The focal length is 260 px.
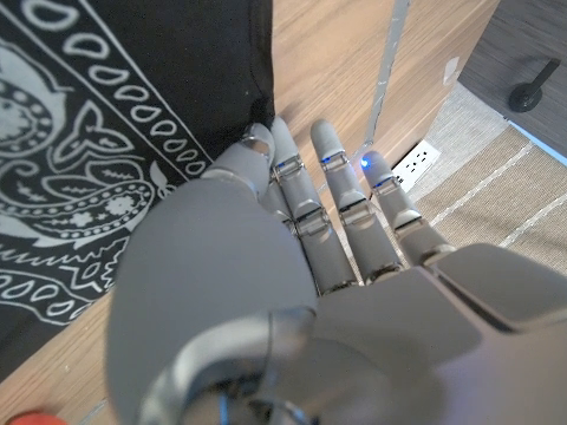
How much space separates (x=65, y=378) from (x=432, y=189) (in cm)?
65.1

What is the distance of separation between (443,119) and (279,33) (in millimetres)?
606

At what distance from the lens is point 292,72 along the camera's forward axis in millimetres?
152

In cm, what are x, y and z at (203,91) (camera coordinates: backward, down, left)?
(-11.6, -4.8, 3.4)

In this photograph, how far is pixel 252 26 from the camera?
0.111 meters

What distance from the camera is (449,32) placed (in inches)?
10.72

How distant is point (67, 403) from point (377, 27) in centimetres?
36.2

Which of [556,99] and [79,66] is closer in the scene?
[79,66]

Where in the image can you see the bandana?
(38, 141)

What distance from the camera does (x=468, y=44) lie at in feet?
1.127

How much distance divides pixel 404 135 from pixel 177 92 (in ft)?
1.332

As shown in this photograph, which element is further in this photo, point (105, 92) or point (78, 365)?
point (78, 365)

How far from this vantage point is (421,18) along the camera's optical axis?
214mm

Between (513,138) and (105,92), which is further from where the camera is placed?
(513,138)

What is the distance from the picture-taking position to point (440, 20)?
0.791 feet

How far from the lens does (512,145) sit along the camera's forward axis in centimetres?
55.9

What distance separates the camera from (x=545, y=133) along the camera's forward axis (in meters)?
0.937

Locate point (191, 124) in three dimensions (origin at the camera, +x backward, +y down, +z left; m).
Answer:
(-0.123, -0.037, 0.042)
